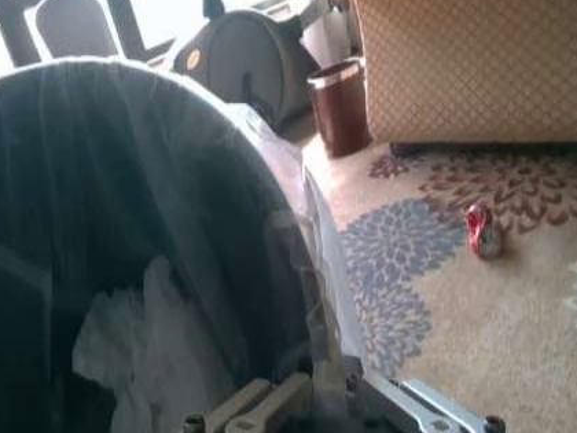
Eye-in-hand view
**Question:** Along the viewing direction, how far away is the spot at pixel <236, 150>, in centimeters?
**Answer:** 18.8 cm

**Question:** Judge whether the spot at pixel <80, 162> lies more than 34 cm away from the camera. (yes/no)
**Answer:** no

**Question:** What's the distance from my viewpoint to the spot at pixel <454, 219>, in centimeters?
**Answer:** 109.8 cm

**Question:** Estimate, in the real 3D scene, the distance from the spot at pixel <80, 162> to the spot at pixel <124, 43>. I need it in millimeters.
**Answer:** 2821 mm

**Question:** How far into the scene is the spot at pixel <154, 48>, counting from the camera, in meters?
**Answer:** 2.917 m

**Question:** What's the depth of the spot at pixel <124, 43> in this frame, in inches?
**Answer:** 109.0 in

